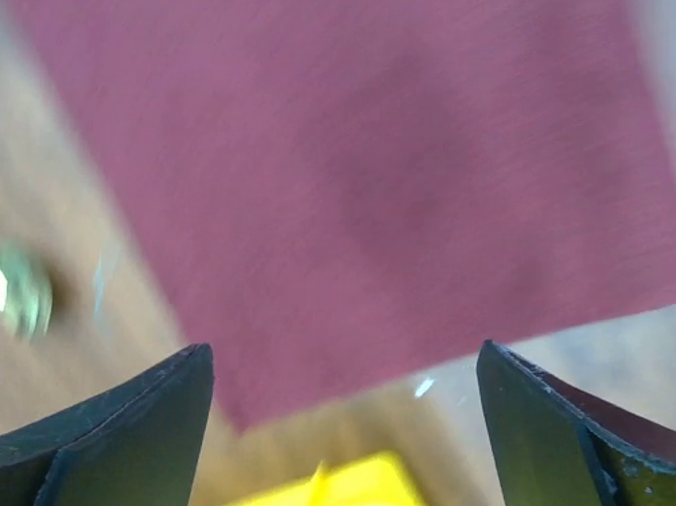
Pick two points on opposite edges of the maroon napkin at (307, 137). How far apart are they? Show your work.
Physical size ≈ 24.0 cm
Edges: (114, 193), (633, 44)
Apparent size = √((633 − 114)² + (193 − 44)²) = 540 px
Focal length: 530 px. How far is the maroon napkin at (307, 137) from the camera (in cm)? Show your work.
Depth = focal length × physical size ÷ apparent size = 530 × 24.0 ÷ 540 = 23.6 cm
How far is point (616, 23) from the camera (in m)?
0.208
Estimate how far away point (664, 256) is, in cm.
23.3
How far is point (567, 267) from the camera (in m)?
0.240
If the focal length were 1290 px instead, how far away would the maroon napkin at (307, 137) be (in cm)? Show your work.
Depth = focal length × physical size ÷ apparent size = 1290 × 24.0 ÷ 540 = 57.3 cm
